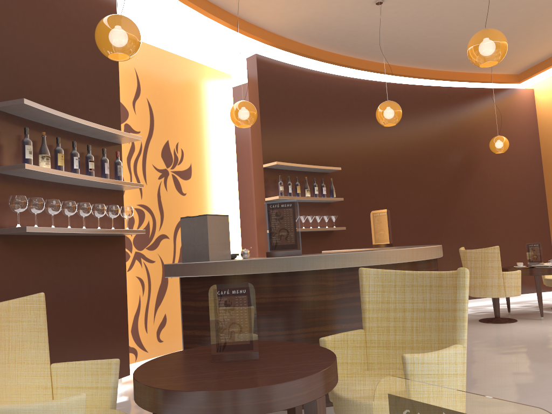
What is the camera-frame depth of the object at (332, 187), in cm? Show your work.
Edge pixels: (332, 178), (333, 197)
Physical size across the line of sight ≈ 27.8 cm
Size in the image = √((333 − 332)² + (197 − 178)²) = 19 px
Focal length ≈ 480 px
Distance = focal length × physical size ÷ size in the image = 480 × 27.8 ÷ 19 = 702.3 cm
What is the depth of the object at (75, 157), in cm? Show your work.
Edge pixels: (74, 140), (75, 173)
Physical size across the line of sight ≈ 26.1 cm
Size in the image = √((75 − 74)² + (173 − 140)²) = 33 px
Distance = focal length × physical size ÷ size in the image = 480 × 26.1 ÷ 33 = 379.6 cm
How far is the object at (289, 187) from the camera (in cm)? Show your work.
Edge pixels: (289, 176), (290, 196)
Physical size across the line of sight ≈ 26.9 cm
Size in the image = √((290 − 289)² + (196 − 176)²) = 20 px
Distance = focal length × physical size ÷ size in the image = 480 × 26.9 ÷ 20 = 645.6 cm
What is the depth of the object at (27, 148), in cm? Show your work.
Edge pixels: (26, 127), (27, 163)
Physical size across the line of sight ≈ 26.0 cm
Size in the image = √((27 − 26)² + (163 − 127)²) = 36 px
Distance = focal length × physical size ÷ size in the image = 480 × 26.0 ÷ 36 = 346.7 cm
